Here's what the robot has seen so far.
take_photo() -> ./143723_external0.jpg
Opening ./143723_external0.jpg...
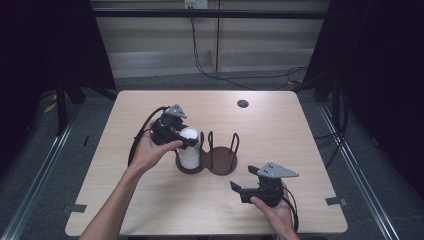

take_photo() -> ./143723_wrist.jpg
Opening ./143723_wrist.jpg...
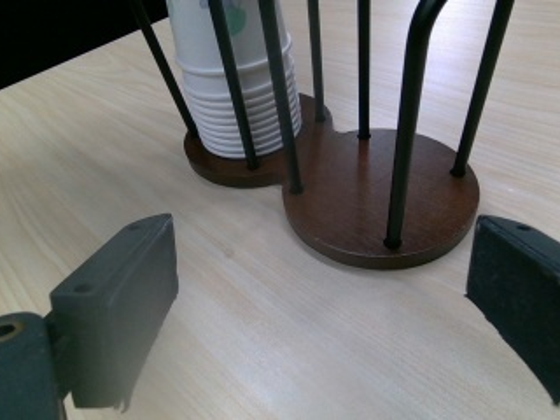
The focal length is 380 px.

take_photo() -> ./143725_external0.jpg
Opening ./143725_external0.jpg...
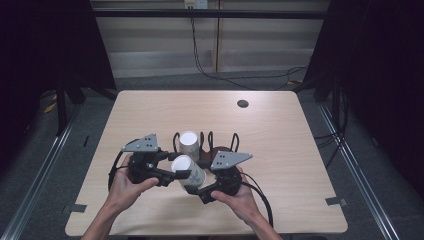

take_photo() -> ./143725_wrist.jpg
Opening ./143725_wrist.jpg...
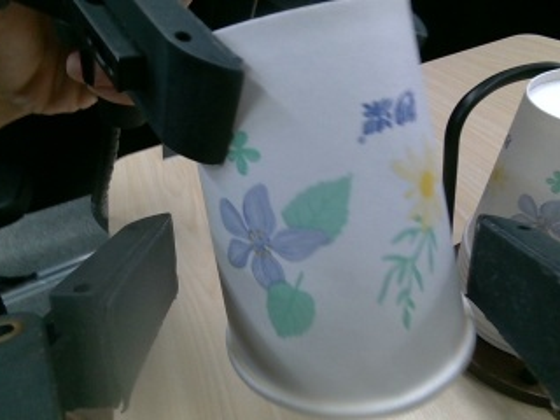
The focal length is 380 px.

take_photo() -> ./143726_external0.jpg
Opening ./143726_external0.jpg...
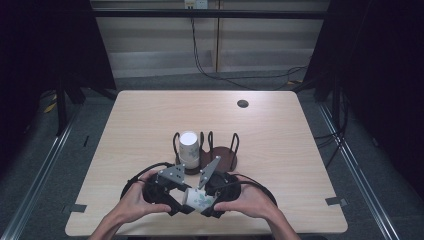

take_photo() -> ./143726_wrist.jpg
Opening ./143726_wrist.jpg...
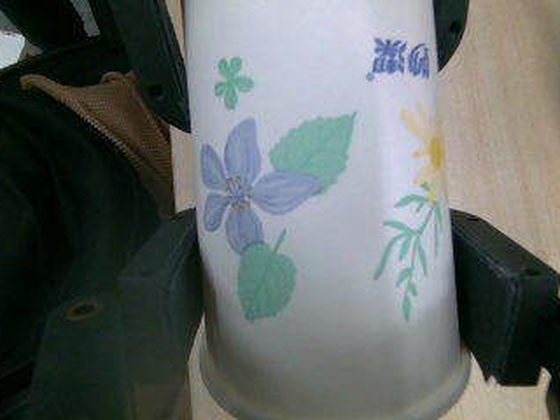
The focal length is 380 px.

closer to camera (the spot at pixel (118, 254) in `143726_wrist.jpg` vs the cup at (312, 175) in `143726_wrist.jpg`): the cup at (312, 175) in `143726_wrist.jpg`
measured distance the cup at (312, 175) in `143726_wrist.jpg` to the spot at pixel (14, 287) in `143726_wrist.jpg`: 21.7 centimeters
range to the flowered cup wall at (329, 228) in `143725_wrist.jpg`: 6.4 centimeters
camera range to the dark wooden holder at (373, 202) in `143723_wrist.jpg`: 20.4 centimeters
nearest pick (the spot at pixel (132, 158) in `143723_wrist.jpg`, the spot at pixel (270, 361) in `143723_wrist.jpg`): the spot at pixel (270, 361) in `143723_wrist.jpg`
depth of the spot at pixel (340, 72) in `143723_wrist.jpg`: 34.0 centimeters
